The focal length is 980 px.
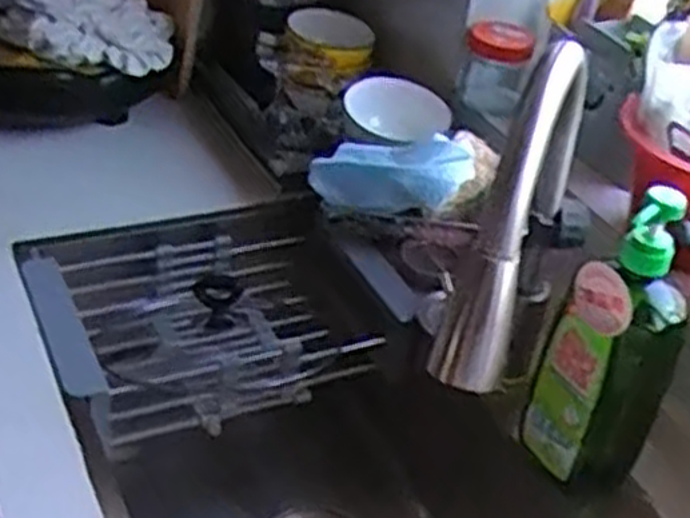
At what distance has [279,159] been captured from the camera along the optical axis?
3.849 feet

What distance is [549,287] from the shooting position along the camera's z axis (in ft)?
2.920

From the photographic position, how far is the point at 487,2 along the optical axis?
3.523 ft

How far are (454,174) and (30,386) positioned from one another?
506 millimetres

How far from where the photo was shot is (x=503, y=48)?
3.618ft

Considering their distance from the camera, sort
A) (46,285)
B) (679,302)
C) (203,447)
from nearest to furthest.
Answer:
(679,302) → (46,285) → (203,447)

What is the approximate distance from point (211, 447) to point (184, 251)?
0.255 metres

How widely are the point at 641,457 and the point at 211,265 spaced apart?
1.716ft

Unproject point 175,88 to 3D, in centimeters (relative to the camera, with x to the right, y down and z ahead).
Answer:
(-23.3, -23.4, 134.3)

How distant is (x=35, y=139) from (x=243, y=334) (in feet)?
1.257

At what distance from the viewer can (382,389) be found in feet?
3.870

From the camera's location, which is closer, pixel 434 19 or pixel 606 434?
pixel 606 434

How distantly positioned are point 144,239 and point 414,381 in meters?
0.359

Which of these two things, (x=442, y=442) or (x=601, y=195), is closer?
(x=601, y=195)

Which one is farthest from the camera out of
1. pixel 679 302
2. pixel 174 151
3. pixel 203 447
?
pixel 174 151

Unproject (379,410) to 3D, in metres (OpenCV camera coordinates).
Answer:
(0.042, 0.185, 1.195)

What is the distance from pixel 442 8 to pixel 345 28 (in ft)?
0.443

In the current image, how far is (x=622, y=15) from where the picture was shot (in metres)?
1.067

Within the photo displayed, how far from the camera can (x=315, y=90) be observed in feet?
3.943

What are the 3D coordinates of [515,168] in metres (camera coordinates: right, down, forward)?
(0.109, -0.057, 0.625)

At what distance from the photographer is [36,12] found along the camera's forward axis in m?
1.215

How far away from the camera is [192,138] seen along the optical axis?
141.7 centimetres

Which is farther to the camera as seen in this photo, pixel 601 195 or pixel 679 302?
pixel 601 195
